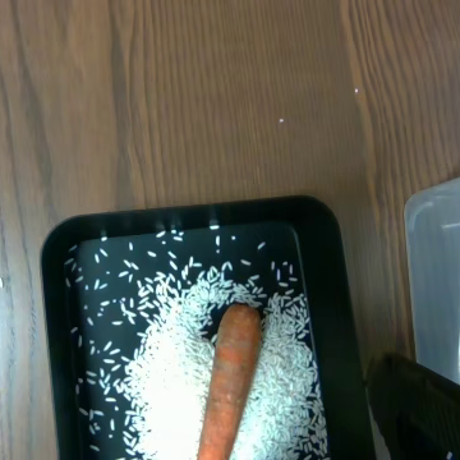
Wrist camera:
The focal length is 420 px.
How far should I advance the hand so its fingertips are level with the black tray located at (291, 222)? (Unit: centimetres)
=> 20.1 cm
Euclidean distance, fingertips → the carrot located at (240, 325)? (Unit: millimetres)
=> 177 mm
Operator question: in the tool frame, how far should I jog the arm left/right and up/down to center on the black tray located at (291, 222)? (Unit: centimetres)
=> right 8.5 cm; down 5.5 cm
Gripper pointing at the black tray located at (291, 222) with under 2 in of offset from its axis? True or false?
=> false
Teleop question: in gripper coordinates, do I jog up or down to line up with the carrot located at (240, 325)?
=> down
